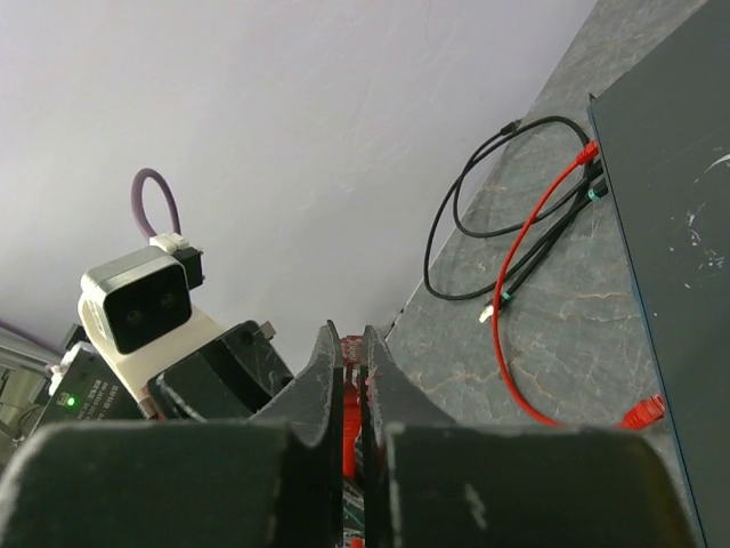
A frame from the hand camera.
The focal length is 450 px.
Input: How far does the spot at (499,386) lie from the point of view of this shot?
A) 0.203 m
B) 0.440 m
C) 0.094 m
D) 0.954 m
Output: B
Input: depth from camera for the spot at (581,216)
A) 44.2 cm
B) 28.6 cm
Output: A
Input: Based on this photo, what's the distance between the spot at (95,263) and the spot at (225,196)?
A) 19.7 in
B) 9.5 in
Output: B
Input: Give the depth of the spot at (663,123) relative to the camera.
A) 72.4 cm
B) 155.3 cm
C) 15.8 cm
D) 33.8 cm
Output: D
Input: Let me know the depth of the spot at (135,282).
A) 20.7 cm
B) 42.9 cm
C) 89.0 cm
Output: A
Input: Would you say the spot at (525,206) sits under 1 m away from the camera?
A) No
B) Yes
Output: B
